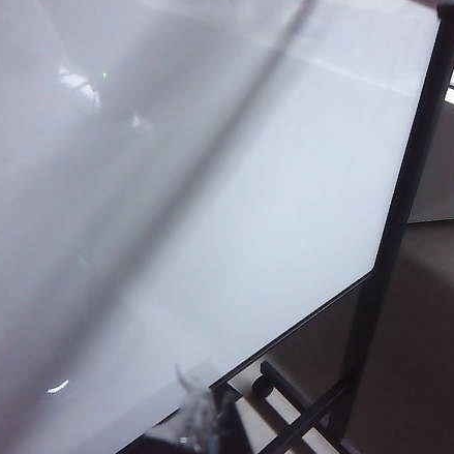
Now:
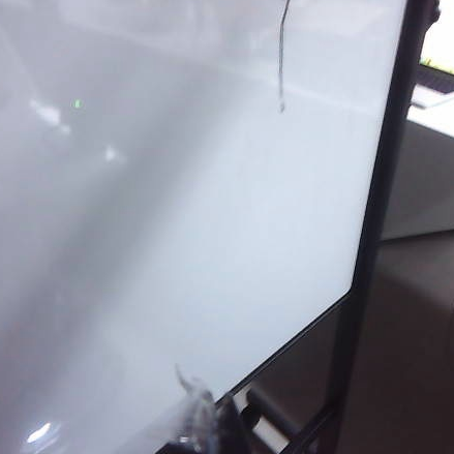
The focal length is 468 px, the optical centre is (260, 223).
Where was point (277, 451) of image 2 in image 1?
[288, 422]
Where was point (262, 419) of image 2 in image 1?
[275, 389]
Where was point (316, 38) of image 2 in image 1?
[352, 14]
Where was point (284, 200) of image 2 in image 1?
[309, 178]
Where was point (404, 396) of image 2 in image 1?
[417, 379]
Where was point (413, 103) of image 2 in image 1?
[450, 86]
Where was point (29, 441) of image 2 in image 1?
[48, 392]
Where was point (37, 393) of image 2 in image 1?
[60, 351]
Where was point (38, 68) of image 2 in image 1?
[71, 35]
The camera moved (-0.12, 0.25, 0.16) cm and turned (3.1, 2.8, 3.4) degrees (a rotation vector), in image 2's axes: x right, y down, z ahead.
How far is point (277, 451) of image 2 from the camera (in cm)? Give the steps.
Same point in image 1: (288, 422)
Lens distortion: small
Corrected for the turn = (288, 422) rotated by (-3.1, -2.8, -3.4) degrees = (278, 451)
Parallax in x = 278 - 277 = 1 px, too small to triangulate
Depth ~ 125.2 cm
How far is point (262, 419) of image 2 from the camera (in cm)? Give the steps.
Same point in image 1: (275, 389)
Lens distortion: small
Corrected for the turn = (275, 389) rotated by (-3.1, -2.8, -3.4) degrees = (263, 417)
Parallax in y = 417 - 419 = -2 px, too small to triangulate
Depth ~ 131.7 cm
